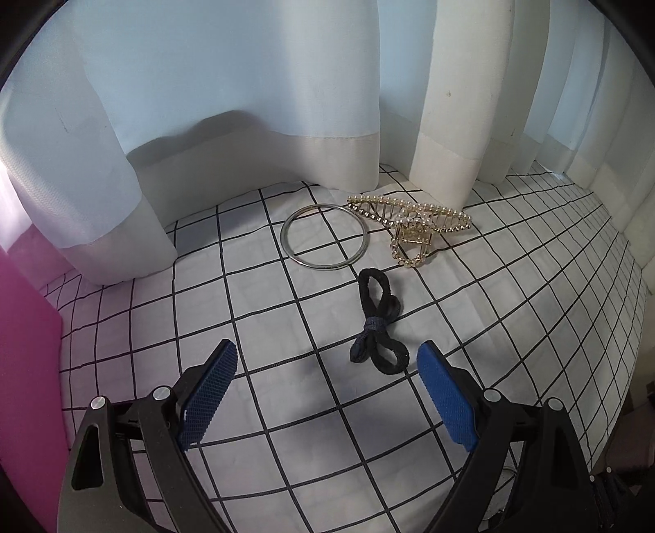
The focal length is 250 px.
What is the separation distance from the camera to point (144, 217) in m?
0.151

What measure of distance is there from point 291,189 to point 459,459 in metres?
0.270

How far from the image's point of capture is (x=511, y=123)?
0.185 meters

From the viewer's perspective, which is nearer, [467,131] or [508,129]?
[467,131]

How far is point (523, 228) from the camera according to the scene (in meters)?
0.222

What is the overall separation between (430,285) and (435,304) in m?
0.016

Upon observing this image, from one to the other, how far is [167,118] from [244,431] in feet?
0.805

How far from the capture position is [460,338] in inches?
6.20

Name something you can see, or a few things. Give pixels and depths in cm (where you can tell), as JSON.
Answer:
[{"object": "checked cloth", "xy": [286, 410], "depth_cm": 13.4}, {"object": "plain silver bangle", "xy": [323, 237]}, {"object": "black bow hair tie", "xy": [378, 323]}, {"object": "pink bin", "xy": [24, 369]}]

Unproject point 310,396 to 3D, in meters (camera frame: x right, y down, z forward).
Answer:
(-0.010, 0.074, 0.139)

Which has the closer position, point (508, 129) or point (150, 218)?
point (150, 218)

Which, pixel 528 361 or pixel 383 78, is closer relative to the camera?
pixel 528 361

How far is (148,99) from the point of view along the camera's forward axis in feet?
0.420

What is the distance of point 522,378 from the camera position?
0.447 ft

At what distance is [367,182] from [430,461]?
23.4 cm

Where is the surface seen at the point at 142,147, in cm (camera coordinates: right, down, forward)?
(-16.4, -11.3, 15.6)

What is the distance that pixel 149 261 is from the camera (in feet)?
0.570

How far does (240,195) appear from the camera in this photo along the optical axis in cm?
23.8
